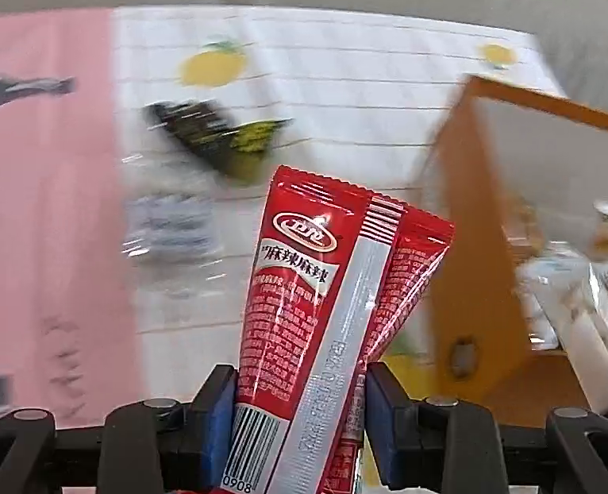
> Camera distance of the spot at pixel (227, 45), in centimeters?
52.0 centimeters
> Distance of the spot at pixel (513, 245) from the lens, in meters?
0.301 meters
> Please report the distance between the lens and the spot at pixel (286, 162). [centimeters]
44.4 centimeters
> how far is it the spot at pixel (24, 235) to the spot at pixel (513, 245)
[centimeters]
29.9 centimeters
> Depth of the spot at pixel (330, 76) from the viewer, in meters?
0.525 meters
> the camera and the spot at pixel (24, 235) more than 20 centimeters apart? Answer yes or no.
yes
